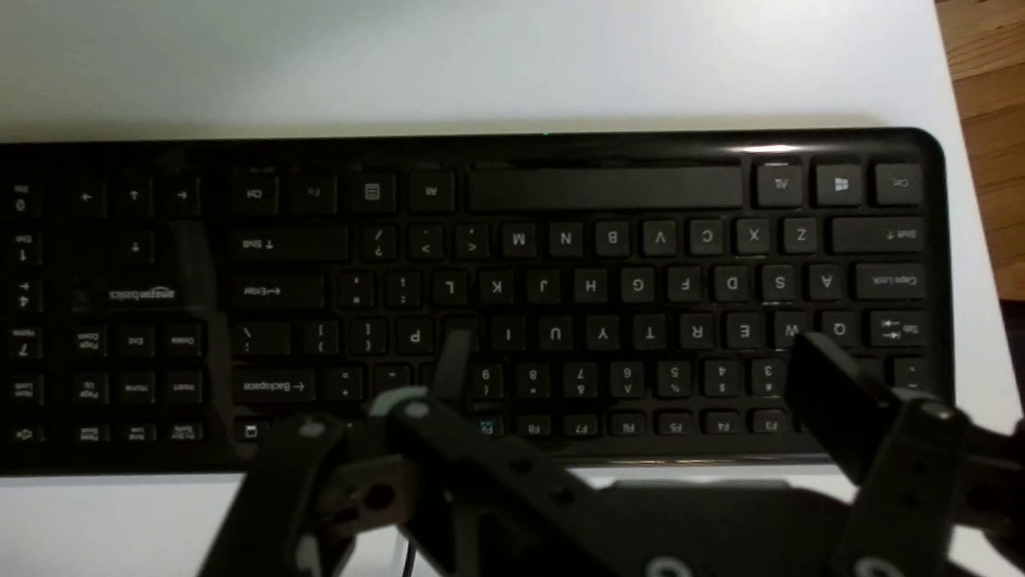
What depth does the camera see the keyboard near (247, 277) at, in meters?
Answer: ~0.237 meters
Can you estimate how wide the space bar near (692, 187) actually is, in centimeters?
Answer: ~1.6 centimeters
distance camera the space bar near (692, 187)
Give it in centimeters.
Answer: ~23.5 centimeters
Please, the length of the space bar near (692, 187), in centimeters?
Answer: ~10.9 centimeters
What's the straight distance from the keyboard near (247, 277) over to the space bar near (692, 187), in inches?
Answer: ~7.2 inches
